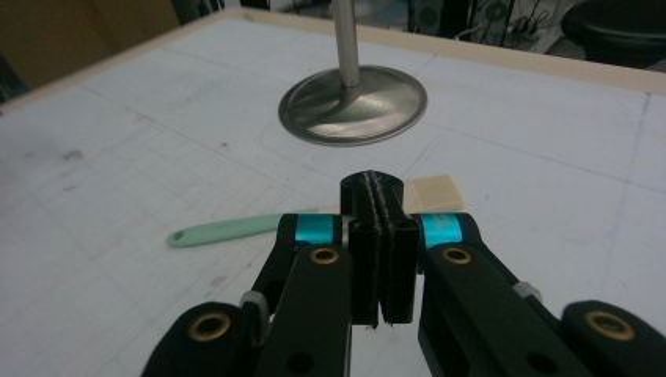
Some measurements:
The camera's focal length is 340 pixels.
[request] Camera distance of the surface at (x=84, y=146)?
[A] 28.0 inches [B] 13.4 inches
[reply] [B]
[request] What's the distance to the surface at (x=548, y=192) from the camera position?
[A] 2.8 inches [B] 5.0 inches [C] 9.1 inches
[reply] [C]
[request] Depth to the surface at (x=71, y=84), please.
[A] 18.1 inches [B] 1.7 inches [C] 8.2 inches [D] 3.8 inches
[reply] [A]
